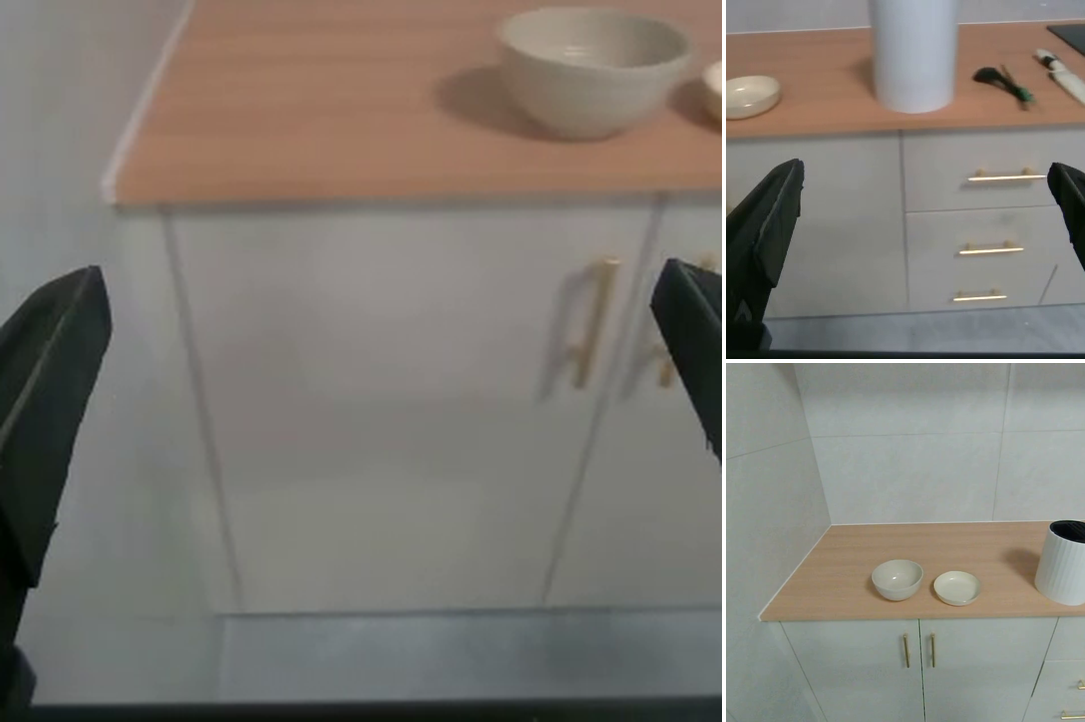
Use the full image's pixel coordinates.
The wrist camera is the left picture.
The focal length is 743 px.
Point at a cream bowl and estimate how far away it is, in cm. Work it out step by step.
Pixel: (591, 71)
Edge pixels: (500, 74), (682, 74)
Size in pixels = 682 - 500 = 182 px
True size ≈ 12.9 cm
Depth = focal length × true size / size in pixels = 743 × 12.9 / 182 = 52.7 cm
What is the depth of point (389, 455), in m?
0.754
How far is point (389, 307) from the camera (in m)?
0.620
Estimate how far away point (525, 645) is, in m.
1.018
